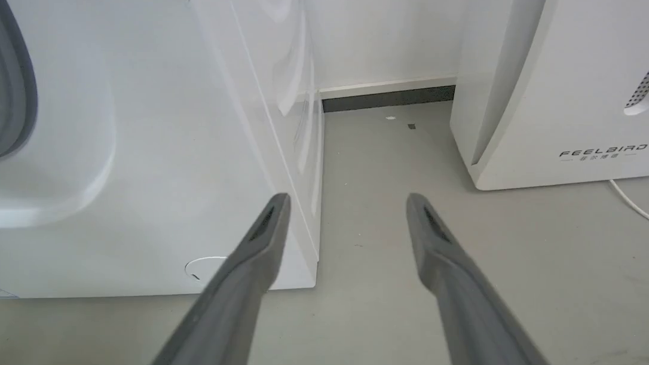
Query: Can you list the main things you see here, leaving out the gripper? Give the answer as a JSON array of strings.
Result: ["white appliance with a round dark-rimmed part", "white box-shaped object with lettering", "white cord", "white wall", "dark skirting", "grey floor"]
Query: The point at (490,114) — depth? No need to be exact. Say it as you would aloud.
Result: Four hundred sixty millimetres.
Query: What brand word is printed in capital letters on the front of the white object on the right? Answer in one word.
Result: FEELBIRD
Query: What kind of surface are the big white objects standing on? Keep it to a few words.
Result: A plain grey floor
